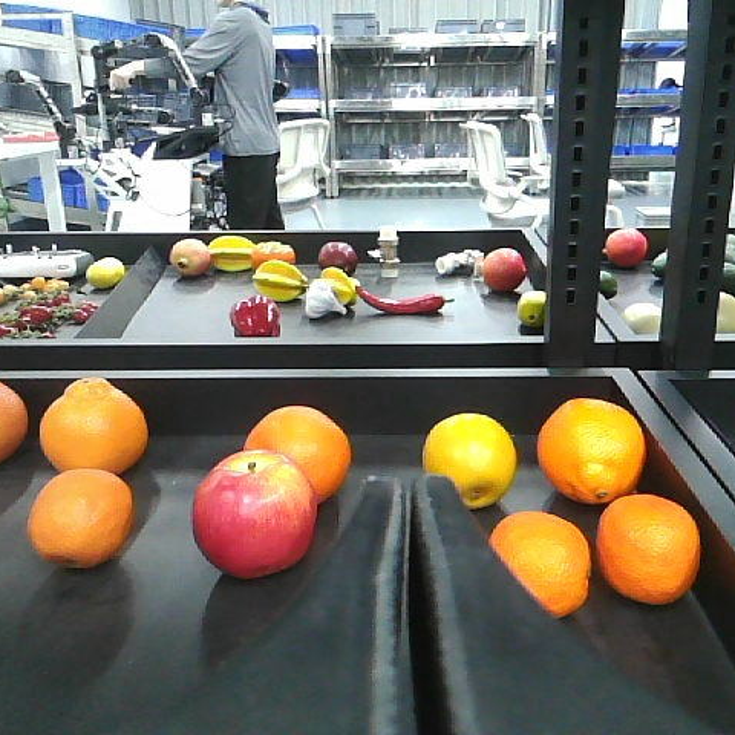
Operator: pos of the bright red apple relative to cam, x forward, y left, z up, in mm
Robot: (557, 117, -125)
Operator: The camera defines the axes x forward, y left, z up. What's the position of the lemon relative to it in mm?
Robot: (651, -46, -92)
